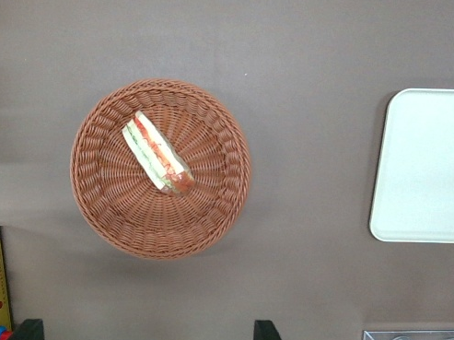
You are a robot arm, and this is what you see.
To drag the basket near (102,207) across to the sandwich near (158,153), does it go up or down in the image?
Up
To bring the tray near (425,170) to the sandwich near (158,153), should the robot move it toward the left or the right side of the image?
Left
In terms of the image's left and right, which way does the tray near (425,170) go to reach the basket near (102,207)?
Left
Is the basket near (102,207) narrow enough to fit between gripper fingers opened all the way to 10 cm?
No
